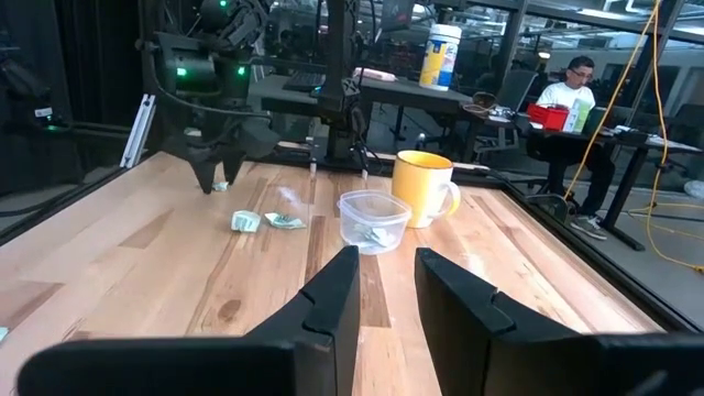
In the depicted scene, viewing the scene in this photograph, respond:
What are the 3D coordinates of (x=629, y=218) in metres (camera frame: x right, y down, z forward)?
(2.534, 0.176, 3.282)

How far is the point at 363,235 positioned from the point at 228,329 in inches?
7.83

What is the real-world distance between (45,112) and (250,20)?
1.916 feet

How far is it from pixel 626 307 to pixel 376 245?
12.17 inches

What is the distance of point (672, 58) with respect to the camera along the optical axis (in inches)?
137.77

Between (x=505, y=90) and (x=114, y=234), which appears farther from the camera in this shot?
(x=505, y=90)

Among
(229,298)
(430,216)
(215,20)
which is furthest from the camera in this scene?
(430,216)

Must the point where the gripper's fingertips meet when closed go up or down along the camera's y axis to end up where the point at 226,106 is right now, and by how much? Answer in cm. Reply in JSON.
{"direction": "up", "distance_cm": 14.6}

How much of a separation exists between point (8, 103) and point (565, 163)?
2940 mm

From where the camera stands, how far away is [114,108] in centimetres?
233.2

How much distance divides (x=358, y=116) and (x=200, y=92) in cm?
32.7

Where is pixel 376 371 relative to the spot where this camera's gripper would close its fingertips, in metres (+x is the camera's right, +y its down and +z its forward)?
(0.006, 0.120, 0.178)

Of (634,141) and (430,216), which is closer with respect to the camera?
(430,216)

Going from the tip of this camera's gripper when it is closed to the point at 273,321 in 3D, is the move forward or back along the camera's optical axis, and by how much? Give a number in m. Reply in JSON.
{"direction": "back", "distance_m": 0.045}

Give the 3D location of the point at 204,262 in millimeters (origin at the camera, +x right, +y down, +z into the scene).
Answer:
(-168, 69, 392)

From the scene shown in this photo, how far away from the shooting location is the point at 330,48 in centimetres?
64.1

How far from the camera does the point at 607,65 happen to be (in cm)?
344.1

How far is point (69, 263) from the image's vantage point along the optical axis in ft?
1.17

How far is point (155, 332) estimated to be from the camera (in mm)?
292

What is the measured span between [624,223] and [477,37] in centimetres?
219.9

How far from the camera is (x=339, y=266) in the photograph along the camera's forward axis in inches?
3.62

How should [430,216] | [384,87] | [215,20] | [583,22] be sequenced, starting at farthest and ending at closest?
[583,22] > [384,87] > [430,216] > [215,20]

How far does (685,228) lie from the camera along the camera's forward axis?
326.1 cm

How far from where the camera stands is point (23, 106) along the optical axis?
2.365 feet

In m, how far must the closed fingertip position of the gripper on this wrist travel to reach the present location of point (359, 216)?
0.33

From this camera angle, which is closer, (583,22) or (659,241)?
(659,241)

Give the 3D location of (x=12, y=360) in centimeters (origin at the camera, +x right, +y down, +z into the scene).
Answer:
(-24.2, 11.3, 25.1)
